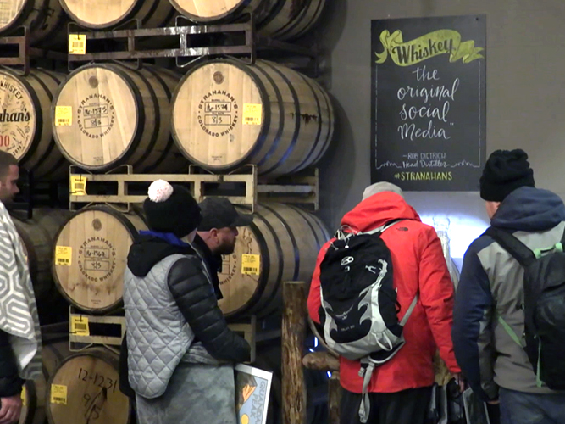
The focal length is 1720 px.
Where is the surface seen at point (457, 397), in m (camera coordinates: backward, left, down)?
(-7.81, -0.80, 0.84)

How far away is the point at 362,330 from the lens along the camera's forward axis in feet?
23.9

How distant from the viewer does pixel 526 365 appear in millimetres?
6665

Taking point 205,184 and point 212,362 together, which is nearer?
point 212,362

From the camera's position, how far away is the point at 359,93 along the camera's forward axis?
12.0 meters

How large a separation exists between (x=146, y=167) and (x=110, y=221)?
0.61 metres

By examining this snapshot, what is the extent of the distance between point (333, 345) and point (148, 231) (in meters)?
0.95

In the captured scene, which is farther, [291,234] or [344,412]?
[291,234]

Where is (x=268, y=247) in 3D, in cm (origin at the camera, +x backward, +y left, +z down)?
(-970, 8, 20)

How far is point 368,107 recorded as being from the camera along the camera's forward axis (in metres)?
11.9

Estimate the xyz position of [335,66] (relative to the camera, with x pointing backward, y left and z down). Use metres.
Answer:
(-12.12, -0.37, -1.02)

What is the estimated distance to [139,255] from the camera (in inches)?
288

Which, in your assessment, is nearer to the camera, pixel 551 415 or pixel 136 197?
pixel 551 415

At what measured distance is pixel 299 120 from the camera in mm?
10339

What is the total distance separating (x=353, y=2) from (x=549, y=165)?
1930 millimetres

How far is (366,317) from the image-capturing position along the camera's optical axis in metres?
7.28

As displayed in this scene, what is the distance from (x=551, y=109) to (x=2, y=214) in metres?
4.78

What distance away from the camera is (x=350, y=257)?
7.53 meters

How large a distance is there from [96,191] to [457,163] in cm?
240

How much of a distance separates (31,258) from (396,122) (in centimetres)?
268

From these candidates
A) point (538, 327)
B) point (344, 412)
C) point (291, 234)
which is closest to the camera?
point (538, 327)

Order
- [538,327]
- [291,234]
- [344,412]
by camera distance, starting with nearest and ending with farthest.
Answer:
[538,327]
[344,412]
[291,234]

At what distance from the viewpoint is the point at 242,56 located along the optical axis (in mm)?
10443
